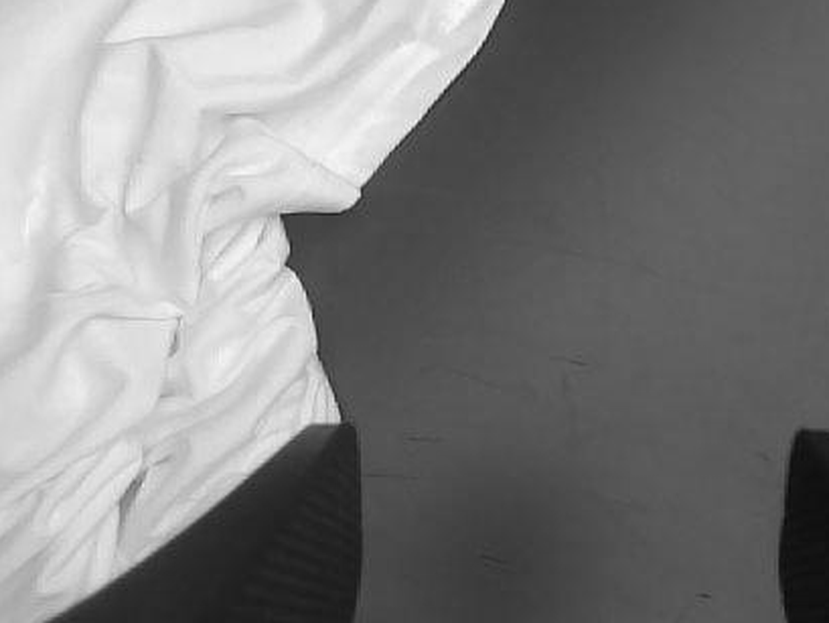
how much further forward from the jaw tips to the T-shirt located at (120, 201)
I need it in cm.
Ignoring sideways offset, the T-shirt located at (120, 201) is ahead of the fingertips along the approach axis by 23.7 cm.

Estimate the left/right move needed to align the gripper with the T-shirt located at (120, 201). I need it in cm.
Taken left-right from the claw, the T-shirt located at (120, 201) is located 16.0 cm to the left.

